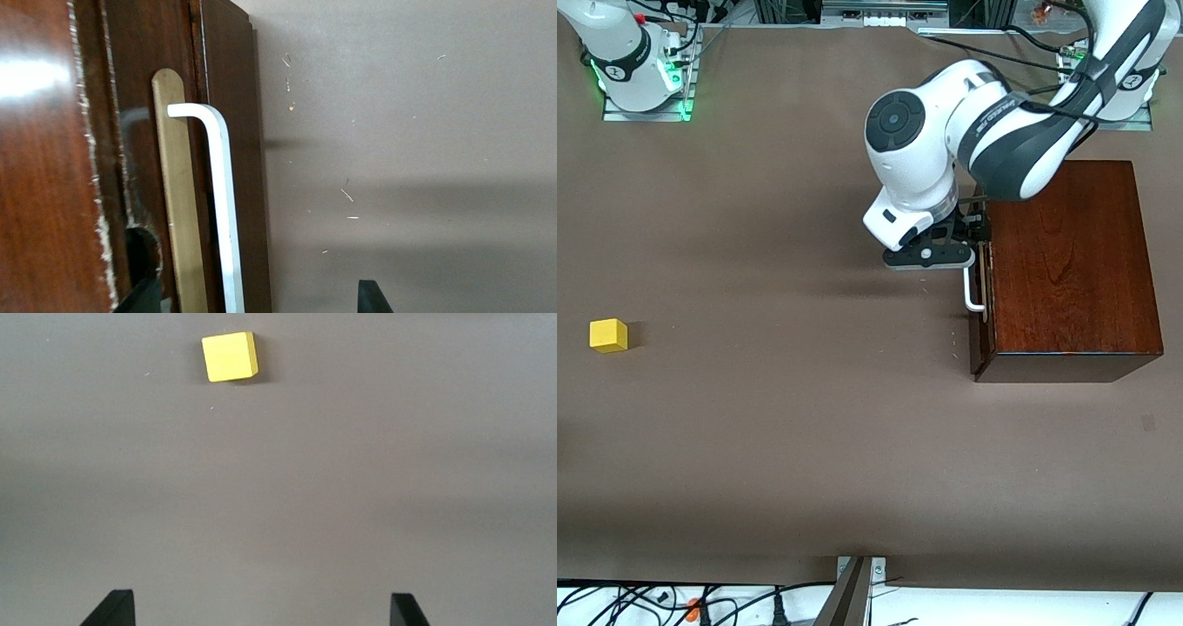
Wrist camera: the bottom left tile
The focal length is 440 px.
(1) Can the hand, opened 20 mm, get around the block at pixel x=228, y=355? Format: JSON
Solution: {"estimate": false}
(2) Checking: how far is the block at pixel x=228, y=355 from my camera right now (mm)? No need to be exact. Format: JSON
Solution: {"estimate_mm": 475}
